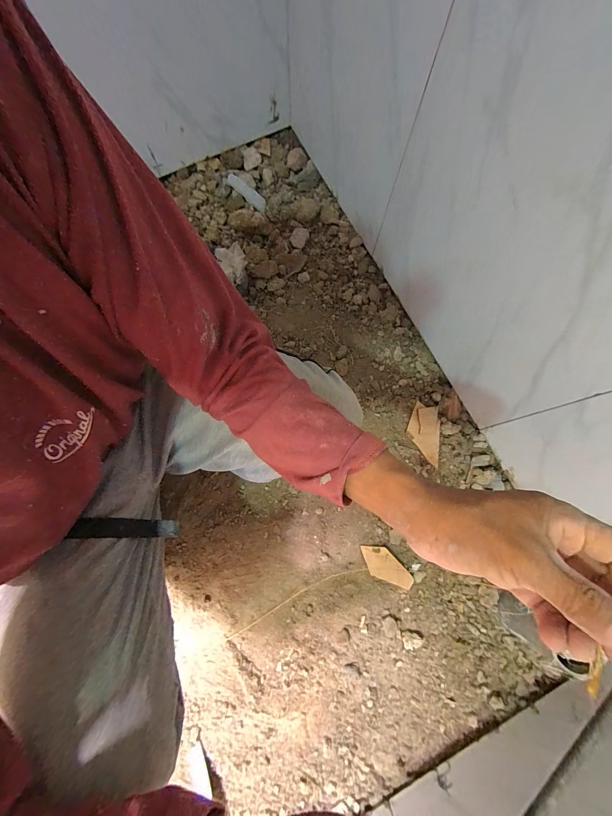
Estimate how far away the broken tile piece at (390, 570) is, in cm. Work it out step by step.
Edges: (363, 545), (407, 591)
Real size ≈ 12.6 cm
Size in the image = √((407 − 363)² + (591 − 545)²) = 64 px
Focal length ≈ 290 px
Distance = focal length × real size ÷ size in the image = 290 × 12.6 ÷ 64 = 57.1 cm
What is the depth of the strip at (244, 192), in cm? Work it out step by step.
Edges: (228, 174), (265, 210)
Real size ≈ 14.4 cm
Size in the image = √((265 − 228)² + (210 − 174)²) = 52 px
Distance = focal length × real size ÷ size in the image = 290 × 14.4 ÷ 52 = 80.3 cm
